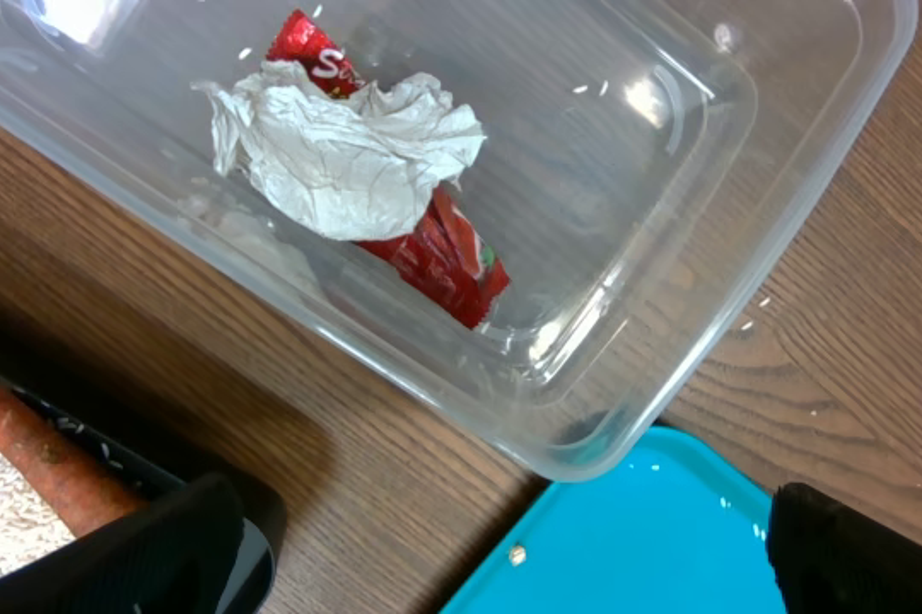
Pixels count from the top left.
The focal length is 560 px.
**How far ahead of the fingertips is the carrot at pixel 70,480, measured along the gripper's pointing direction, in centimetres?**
10.2 centimetres.

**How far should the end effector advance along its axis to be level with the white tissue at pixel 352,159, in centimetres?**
13.3 centimetres.

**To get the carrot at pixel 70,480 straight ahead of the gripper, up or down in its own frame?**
Down.

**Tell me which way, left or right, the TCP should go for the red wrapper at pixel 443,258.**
Left.

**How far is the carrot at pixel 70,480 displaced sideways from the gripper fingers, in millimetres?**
Left by 181 millimetres.

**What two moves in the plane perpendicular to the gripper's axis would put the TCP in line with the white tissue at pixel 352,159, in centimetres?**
Left by 5.6 centimetres, then up by 3.3 centimetres.

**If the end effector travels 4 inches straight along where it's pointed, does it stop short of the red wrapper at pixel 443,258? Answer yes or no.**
Yes.

